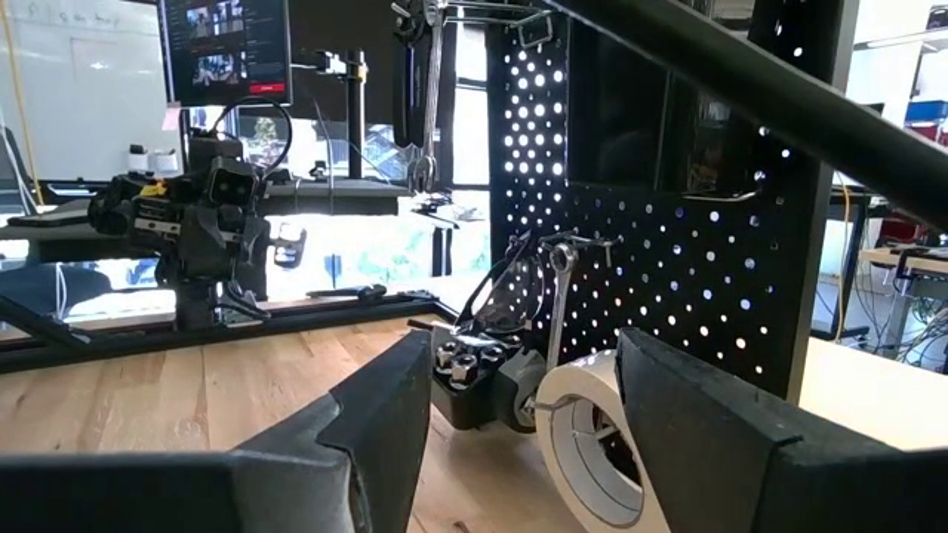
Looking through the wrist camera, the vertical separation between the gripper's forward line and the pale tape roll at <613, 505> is 0.192m down.
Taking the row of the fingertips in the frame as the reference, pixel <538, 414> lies below it.
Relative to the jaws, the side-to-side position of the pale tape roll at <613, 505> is 0.074m to the right.
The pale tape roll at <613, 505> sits 0.303m from the camera.
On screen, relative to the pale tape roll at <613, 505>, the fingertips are higher.
